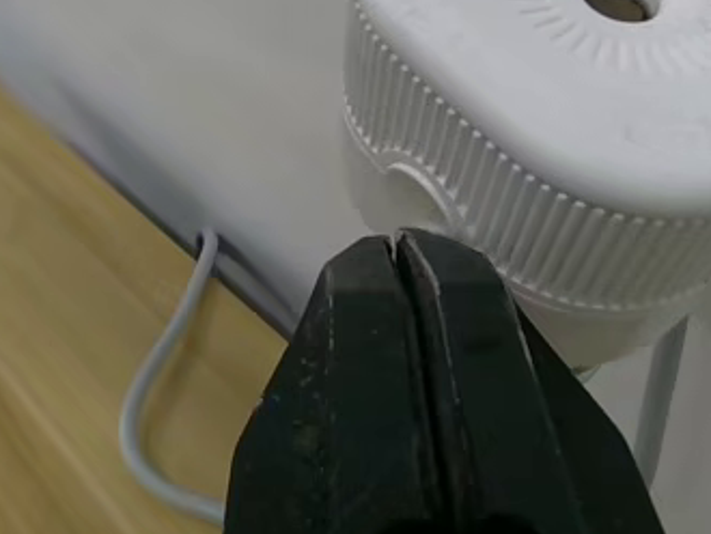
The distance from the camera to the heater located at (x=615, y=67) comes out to 0.088 metres.
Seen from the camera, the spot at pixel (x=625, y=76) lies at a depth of 0.088 metres.
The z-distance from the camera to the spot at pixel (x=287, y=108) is 0.311 metres.
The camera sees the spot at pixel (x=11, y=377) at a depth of 0.348 metres.
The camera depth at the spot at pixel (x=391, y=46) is 0.093 metres.
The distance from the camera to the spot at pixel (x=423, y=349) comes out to 0.075 metres.
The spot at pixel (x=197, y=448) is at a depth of 0.327 metres.
